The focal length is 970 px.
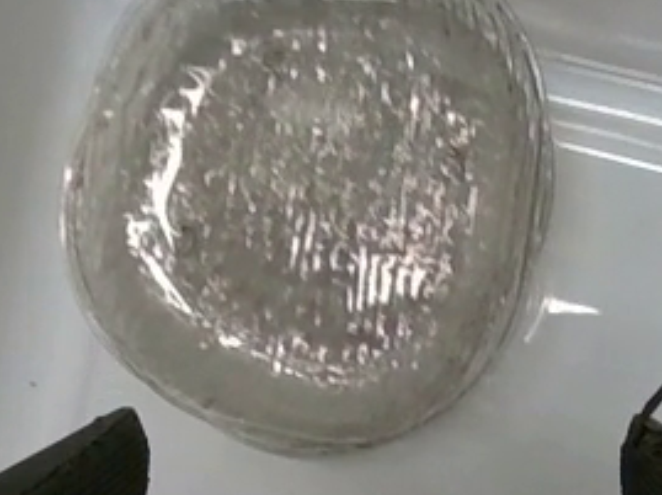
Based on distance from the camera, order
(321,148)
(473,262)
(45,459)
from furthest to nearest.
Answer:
(321,148) > (473,262) > (45,459)

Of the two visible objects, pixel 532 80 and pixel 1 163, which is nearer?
pixel 532 80

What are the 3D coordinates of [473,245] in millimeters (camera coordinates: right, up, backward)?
(42, 1, -279)

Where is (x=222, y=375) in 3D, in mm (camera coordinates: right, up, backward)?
(-33, -39, -297)

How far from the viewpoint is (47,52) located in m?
0.326

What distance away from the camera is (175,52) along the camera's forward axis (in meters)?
0.301

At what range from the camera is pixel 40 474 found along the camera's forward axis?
4.62 inches

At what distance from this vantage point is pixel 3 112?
1.026ft

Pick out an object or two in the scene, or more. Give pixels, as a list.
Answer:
- clear plate (303, 193)

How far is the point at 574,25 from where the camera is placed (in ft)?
0.939

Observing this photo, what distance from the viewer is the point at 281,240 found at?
11.76 inches

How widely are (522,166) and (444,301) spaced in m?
0.046

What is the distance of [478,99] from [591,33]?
0.039m

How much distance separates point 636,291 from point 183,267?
0.451 feet

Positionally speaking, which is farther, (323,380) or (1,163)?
(1,163)

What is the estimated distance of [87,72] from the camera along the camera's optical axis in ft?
1.096

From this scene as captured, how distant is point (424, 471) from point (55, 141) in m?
0.163

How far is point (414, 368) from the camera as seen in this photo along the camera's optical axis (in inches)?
11.00
